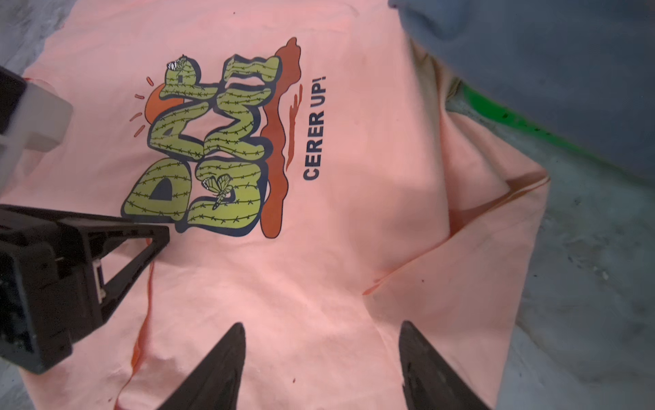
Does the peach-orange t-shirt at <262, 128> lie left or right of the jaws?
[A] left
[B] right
[A] left
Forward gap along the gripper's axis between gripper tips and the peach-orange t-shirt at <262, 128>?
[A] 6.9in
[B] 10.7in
[A] 6.9in
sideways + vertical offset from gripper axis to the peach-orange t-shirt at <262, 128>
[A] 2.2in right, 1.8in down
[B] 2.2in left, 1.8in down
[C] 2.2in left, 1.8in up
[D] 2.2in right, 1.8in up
[C] 2.2in left, 1.8in up
